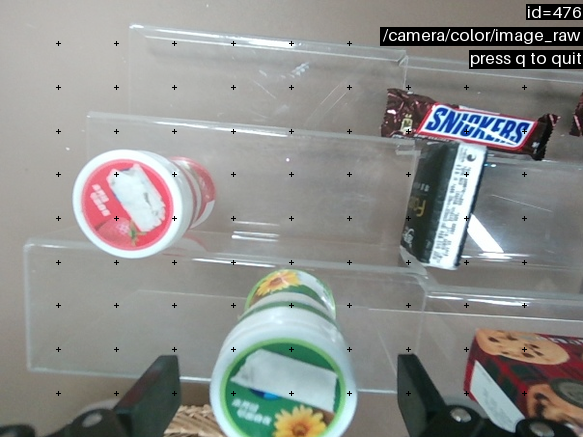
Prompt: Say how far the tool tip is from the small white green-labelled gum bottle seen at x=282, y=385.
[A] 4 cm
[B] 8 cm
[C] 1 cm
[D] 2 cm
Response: [D]

